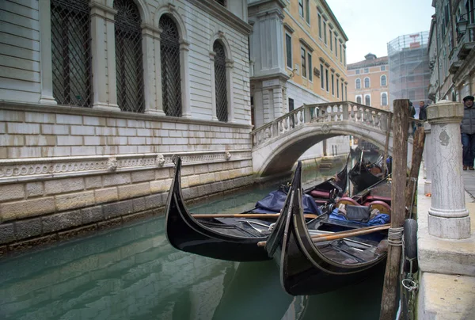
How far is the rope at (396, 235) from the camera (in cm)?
207.8
